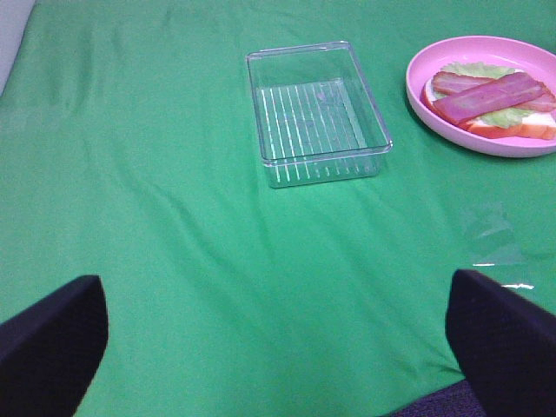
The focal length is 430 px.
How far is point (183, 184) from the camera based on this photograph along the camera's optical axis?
0.465 metres

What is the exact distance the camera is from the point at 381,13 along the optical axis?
66.8 cm

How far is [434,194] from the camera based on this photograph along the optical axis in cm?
44.6

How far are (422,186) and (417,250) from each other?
0.081 m

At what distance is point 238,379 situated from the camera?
13.28 inches

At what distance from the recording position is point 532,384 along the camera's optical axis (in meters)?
0.086

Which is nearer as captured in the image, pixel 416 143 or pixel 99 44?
pixel 416 143

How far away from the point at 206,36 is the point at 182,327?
0.445m

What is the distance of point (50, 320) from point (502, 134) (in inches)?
19.40

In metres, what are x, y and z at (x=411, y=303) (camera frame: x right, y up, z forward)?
(0.116, -0.098, 0.371)

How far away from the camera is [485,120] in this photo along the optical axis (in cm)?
47.6

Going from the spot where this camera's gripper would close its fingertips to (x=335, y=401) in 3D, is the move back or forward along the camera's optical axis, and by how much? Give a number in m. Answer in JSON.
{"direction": "forward", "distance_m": 0.204}

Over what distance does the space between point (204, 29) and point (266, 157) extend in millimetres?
320

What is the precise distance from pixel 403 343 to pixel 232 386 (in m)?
0.141

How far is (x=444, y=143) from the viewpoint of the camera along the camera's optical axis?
490 mm

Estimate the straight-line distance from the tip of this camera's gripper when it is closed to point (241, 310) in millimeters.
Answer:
264

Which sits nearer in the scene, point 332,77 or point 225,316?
point 225,316

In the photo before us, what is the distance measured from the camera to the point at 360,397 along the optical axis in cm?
32.5

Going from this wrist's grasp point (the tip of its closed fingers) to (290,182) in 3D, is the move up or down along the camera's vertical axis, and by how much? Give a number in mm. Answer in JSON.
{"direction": "up", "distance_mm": 40}

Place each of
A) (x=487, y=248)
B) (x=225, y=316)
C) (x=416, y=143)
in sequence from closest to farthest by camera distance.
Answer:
(x=225, y=316), (x=487, y=248), (x=416, y=143)

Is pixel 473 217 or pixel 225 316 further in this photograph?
pixel 473 217

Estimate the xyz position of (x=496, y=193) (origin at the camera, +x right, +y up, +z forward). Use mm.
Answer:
(226, -4, 444)

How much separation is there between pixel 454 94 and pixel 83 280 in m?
0.486

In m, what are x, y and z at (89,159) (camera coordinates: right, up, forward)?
(-0.214, 0.034, 0.494)

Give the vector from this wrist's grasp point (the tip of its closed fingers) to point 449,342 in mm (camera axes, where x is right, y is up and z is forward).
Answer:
(49, -11, 0)

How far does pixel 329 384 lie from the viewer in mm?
332

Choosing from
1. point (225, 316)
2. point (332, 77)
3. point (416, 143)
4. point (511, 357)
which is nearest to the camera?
point (511, 357)
